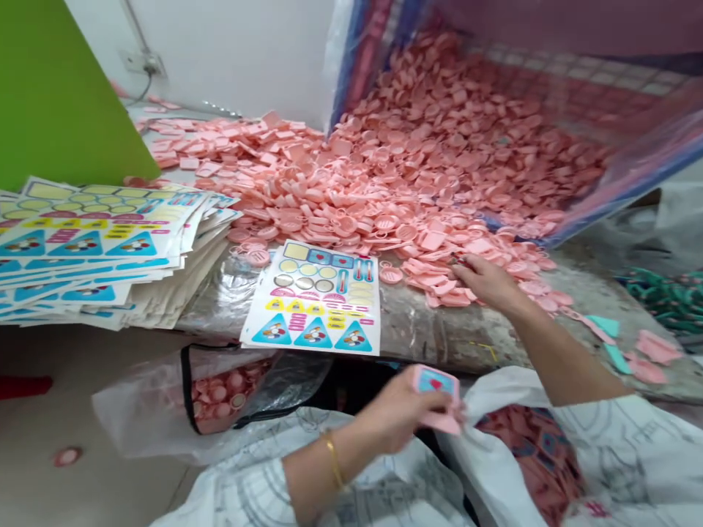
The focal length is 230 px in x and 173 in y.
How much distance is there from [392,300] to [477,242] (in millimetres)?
325

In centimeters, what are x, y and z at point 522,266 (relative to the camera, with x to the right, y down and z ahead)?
(41.5, 1.0, 58.7)

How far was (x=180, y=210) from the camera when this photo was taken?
1.326 ft

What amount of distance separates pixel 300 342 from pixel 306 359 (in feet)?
0.451

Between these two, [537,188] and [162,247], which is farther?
[537,188]

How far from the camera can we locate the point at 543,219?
0.733 m

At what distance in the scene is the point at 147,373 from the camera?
443 mm

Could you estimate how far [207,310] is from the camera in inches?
14.96

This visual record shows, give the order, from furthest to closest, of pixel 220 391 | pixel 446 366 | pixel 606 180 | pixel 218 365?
1. pixel 220 391
2. pixel 606 180
3. pixel 218 365
4. pixel 446 366

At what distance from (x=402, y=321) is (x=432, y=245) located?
241 mm

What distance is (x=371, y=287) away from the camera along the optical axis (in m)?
0.468

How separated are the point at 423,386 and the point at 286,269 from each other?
0.341 m

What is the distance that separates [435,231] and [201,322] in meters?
0.513

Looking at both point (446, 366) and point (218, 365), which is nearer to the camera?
point (446, 366)

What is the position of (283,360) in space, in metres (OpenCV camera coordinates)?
(-0.140, 0.266, 0.469)

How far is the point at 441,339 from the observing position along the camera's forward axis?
0.421 metres

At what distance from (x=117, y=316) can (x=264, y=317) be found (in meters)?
0.199

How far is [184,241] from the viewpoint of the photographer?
344 mm

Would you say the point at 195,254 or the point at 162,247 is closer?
the point at 162,247

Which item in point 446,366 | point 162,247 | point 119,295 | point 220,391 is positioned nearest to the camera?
point 119,295

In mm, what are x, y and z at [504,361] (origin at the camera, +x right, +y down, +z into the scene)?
(270, 230, 419)

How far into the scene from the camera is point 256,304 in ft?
1.311

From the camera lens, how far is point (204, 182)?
61.7 cm
